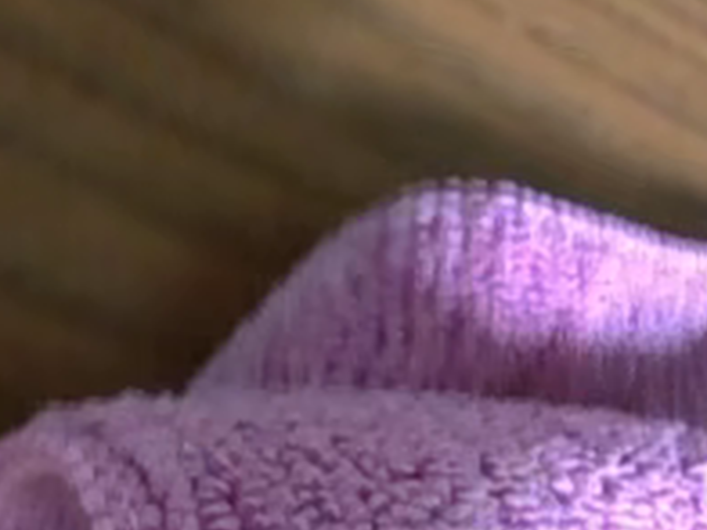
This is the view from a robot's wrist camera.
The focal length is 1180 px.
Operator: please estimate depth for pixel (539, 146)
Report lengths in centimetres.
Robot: Maybe 17.7 cm.
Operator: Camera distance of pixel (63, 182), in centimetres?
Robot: Depth: 12.9 cm.
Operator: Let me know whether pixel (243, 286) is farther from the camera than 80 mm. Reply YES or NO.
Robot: YES
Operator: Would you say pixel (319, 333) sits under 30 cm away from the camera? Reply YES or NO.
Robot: YES
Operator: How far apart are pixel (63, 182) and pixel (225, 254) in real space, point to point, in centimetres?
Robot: ~2.4 cm
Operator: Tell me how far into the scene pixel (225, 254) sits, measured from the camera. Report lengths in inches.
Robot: Around 5.7 in.
